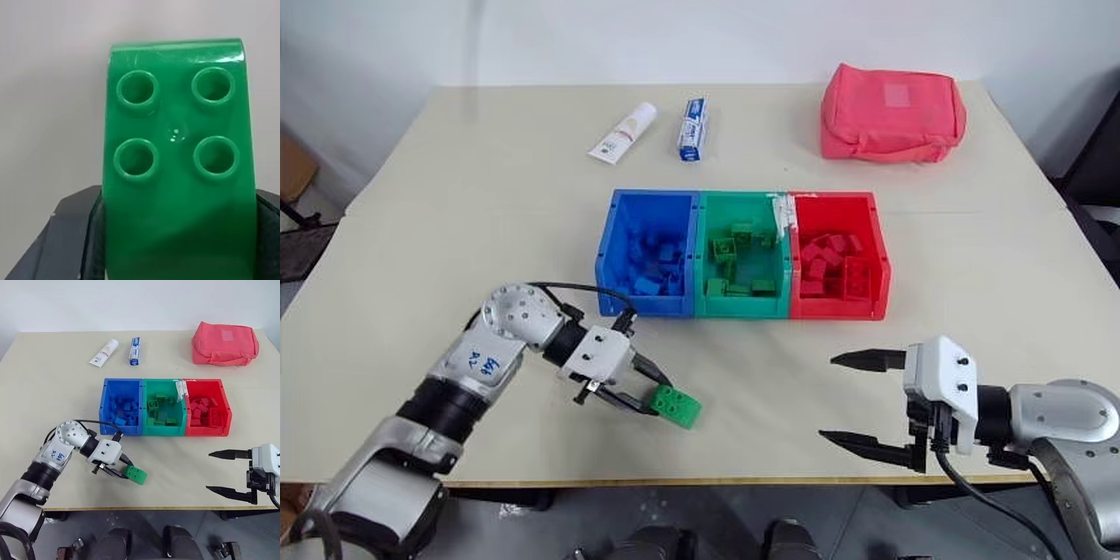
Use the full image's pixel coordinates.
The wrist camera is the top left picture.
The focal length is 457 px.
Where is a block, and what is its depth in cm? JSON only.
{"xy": [179, 164], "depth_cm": 8.8}
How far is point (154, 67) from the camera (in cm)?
9.4
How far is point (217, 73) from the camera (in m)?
0.091
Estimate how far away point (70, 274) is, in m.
0.065
